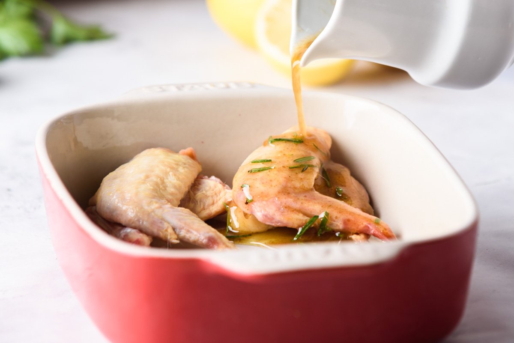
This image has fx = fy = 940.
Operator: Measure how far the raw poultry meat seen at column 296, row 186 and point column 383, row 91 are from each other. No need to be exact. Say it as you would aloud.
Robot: Twenty-nine centimetres.
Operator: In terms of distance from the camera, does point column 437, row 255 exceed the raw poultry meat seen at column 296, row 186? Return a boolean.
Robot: False
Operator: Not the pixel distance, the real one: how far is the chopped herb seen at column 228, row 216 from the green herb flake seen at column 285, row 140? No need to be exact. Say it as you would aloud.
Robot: Five centimetres.
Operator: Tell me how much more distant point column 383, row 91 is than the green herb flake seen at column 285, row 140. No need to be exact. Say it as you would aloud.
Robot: Twenty-four centimetres.
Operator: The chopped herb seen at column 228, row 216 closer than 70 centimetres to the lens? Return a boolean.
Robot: True
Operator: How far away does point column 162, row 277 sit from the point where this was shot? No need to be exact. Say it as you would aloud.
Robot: Thirty-six centimetres.
